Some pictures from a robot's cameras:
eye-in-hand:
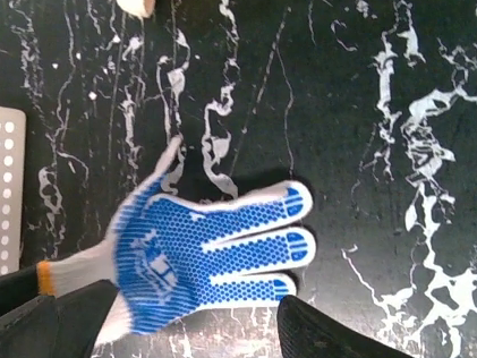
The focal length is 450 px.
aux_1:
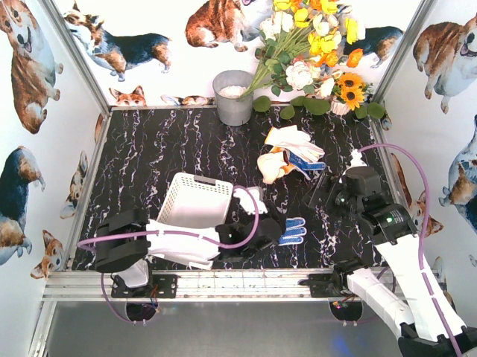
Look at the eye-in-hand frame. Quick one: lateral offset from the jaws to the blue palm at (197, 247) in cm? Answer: right by 2.0
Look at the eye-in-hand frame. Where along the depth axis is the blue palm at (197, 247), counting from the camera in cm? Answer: 34.7
